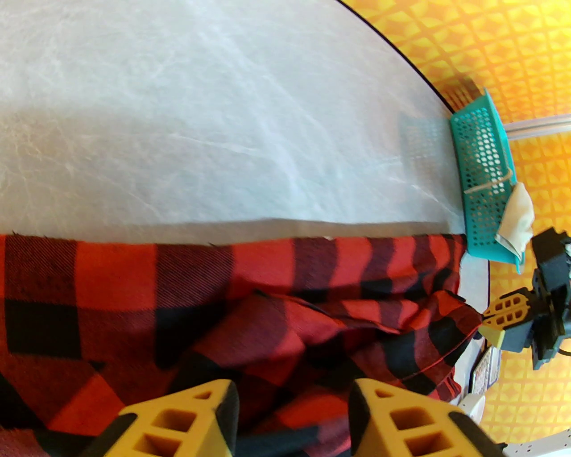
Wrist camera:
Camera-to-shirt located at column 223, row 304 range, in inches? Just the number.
5.7
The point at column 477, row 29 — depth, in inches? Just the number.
11.5
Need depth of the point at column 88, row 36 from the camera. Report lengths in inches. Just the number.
4.2
